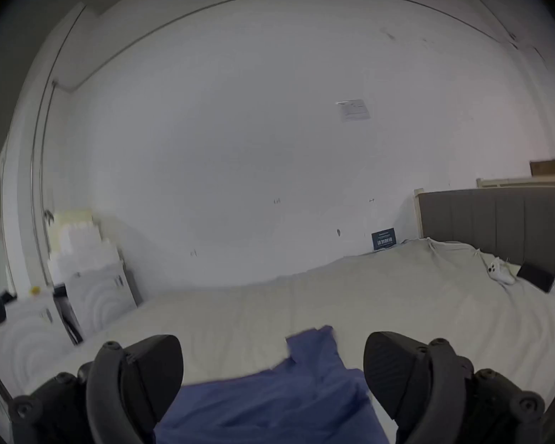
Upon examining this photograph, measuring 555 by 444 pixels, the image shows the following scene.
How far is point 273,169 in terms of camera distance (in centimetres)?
127.8

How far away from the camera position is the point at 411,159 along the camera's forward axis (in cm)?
123.1

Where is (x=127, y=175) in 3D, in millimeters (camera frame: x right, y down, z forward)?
(-1197, -400, 1324)

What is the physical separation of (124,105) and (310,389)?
88.44 inches

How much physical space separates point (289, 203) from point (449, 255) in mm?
957

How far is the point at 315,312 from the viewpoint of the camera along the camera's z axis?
2.208ft

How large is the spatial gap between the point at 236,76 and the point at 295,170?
0.867m

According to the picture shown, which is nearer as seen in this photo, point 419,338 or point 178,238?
point 419,338

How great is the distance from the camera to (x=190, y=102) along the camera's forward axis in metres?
1.275

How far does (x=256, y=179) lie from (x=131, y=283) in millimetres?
1339

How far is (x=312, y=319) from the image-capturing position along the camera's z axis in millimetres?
630

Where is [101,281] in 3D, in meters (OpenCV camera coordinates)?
(-1.178, 0.362, 0.969)

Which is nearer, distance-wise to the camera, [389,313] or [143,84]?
[389,313]

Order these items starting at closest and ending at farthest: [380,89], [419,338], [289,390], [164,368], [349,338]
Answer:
[164,368] → [289,390] → [419,338] → [349,338] → [380,89]

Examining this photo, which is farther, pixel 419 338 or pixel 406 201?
pixel 406 201

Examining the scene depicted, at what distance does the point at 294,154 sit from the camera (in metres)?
1.269

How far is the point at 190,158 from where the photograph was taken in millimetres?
1297

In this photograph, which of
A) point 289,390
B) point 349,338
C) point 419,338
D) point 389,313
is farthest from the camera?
point 389,313

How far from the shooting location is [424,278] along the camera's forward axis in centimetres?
63.9

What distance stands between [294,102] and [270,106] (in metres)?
0.164

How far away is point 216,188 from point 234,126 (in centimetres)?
44.4

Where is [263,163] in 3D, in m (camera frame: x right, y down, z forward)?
(-0.090, -0.380, 1.279)

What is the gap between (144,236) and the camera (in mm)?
1339
